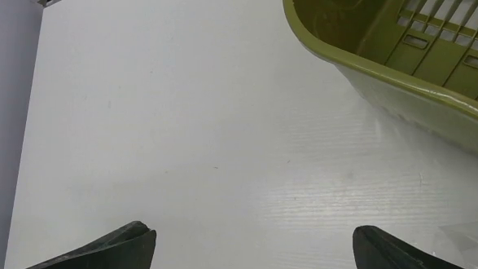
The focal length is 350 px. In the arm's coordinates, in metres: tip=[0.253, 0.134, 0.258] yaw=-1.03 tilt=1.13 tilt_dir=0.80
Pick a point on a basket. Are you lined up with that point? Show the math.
Basket: at (477, 64)
Going straight down, the gripper lands at: (373, 245)
Error right in the image ≈ 0.110 m
Error up in the image ≈ 0.165 m
Image right, in the arm's axes = (cos(yaw), sin(yaw)) = (cos(-1.03), sin(-1.03)) = (0.515, -0.857)
Image up, in the arm's axes = (-sin(yaw), cos(yaw)) = (0.857, 0.515)
Move = error right × image right + error up × image up = 0.110 × (0.515, -0.857) + 0.165 × (0.857, 0.515) = (0.198, -0.009) m
Target = tip + move = (0.253, 0.134) + (0.198, -0.009) = (0.451, 0.125) m
Distance to move = √(0.198² + (-0.009)²) = 0.198 m
Lined up (within 0.02 m)? 0.198 ≥ 0.02, so no
